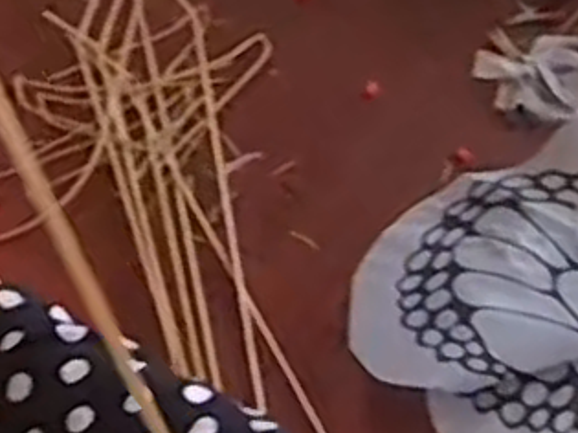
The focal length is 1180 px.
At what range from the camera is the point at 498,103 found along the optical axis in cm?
93.4

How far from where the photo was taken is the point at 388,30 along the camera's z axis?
3.247 ft

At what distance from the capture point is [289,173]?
908 mm

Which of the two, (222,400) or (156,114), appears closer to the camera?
(222,400)

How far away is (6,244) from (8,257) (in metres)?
0.014

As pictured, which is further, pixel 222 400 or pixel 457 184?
pixel 457 184

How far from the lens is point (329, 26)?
99.1cm

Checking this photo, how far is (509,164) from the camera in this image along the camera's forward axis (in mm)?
888

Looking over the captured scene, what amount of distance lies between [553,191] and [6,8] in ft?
1.698

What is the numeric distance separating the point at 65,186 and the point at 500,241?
1.085 feet

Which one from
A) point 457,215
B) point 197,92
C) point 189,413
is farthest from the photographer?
point 197,92

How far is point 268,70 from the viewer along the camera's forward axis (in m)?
0.971

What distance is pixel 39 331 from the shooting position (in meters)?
0.760

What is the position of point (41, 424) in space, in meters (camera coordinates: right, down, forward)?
(-0.149, 0.126, 0.722)

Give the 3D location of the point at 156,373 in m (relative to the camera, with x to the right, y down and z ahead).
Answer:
(-0.081, 0.096, 0.728)

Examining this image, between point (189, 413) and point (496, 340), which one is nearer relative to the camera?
point (189, 413)

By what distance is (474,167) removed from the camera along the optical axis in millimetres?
894

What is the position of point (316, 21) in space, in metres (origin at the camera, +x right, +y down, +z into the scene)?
(0.023, -0.165, 0.995)

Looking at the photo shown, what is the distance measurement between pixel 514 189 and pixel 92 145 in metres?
0.328

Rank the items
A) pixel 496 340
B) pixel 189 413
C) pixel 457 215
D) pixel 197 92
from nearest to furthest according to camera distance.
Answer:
1. pixel 189 413
2. pixel 496 340
3. pixel 457 215
4. pixel 197 92

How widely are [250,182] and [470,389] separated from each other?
244 mm

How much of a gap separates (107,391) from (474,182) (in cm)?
32.6

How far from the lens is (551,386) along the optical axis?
2.523ft
